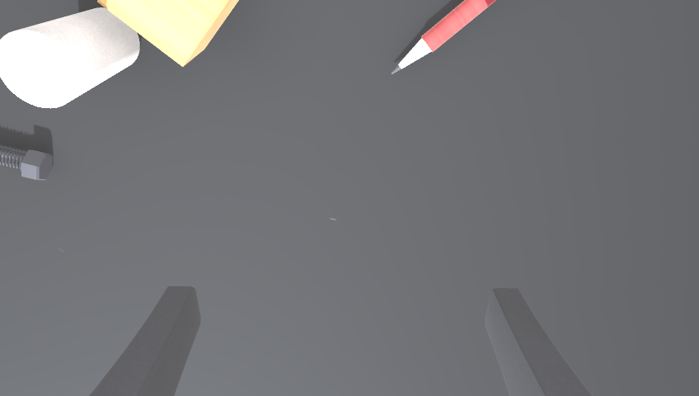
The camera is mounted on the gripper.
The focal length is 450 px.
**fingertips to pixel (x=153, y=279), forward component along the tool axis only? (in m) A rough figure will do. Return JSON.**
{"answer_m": 0.11}

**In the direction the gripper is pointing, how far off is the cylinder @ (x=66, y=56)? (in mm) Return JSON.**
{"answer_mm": 55}

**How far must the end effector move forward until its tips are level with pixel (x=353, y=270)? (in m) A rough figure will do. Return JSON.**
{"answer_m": 0.11}

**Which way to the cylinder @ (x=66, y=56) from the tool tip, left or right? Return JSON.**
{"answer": "left"}

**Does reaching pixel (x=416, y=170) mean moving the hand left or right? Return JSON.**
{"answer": "right"}

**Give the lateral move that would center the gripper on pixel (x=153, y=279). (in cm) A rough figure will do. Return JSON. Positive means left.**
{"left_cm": 11}

